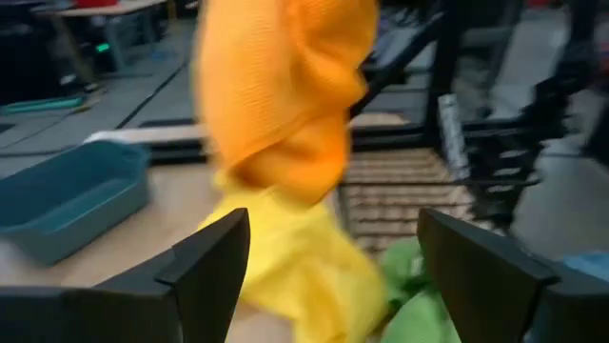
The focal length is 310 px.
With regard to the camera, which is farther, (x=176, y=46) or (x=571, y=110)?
(x=176, y=46)

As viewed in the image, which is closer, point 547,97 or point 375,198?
point 375,198

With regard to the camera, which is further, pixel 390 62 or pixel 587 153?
pixel 587 153

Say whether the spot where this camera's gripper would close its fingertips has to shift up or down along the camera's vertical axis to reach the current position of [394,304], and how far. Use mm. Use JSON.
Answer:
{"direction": "down", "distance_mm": 110}

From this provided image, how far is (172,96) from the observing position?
136.05 inches

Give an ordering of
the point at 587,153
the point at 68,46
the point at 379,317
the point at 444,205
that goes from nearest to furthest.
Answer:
1. the point at 379,317
2. the point at 444,205
3. the point at 587,153
4. the point at 68,46

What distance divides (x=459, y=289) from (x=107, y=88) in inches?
182.37

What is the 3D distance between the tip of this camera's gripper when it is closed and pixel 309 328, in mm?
234

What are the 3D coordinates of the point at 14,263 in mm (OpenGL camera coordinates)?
(-385, -117, -403)

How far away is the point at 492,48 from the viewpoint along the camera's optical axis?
256.6 centimetres

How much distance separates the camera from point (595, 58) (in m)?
0.527

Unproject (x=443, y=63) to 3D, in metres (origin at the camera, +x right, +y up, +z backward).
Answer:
(0.234, 0.190, -0.525)

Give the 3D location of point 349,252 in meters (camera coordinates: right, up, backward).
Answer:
(0.049, -0.090, -0.358)

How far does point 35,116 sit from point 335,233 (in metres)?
3.998

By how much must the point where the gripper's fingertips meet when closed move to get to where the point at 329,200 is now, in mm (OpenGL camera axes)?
(25, -22, -376)

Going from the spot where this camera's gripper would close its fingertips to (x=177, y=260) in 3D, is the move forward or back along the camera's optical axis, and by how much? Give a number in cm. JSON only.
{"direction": "back", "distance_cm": 4.1}

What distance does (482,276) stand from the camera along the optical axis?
7.3 cm

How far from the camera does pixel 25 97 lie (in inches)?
131.98

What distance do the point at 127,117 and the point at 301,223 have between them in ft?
10.518

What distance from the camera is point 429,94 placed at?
56.4 cm

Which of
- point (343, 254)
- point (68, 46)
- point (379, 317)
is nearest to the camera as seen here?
point (379, 317)

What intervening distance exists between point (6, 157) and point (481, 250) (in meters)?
3.420

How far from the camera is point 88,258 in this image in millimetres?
406

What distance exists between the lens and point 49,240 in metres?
0.375

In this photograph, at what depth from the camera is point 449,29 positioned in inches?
19.43

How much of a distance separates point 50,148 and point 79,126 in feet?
1.338
